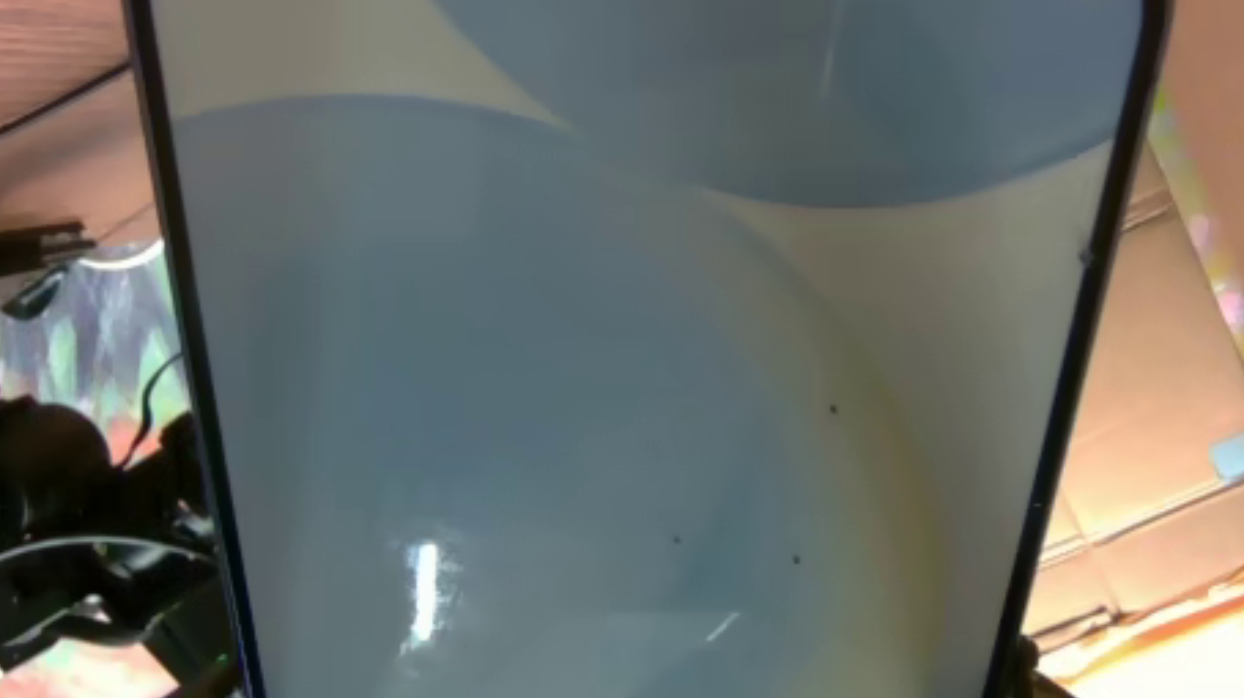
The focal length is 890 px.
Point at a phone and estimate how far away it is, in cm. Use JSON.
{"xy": [648, 171], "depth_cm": 6.8}
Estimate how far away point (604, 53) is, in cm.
6.5
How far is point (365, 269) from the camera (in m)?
0.07
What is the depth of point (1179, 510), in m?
0.94
